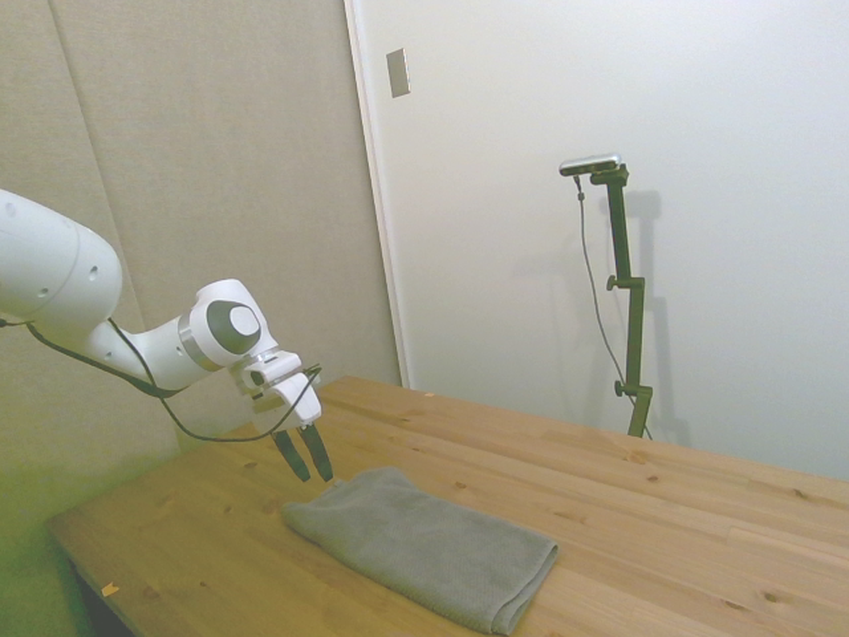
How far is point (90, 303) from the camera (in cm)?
53.0
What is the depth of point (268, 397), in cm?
81.9
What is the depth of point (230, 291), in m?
0.798
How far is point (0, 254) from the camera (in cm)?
45.0
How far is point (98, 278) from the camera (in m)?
0.528
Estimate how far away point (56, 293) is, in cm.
50.0
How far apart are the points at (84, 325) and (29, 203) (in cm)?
13.2
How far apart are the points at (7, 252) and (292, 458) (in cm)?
53.5
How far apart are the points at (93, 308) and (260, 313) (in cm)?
30.6
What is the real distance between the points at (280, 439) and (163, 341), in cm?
26.1
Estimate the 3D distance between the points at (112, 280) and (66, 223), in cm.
6.7
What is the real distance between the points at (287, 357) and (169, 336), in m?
0.166
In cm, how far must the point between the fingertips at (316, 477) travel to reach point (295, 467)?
4.8
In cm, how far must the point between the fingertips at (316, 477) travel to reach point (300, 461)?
4.9
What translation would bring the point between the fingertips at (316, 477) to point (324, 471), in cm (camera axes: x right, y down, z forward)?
2.1, -2.1, -4.1
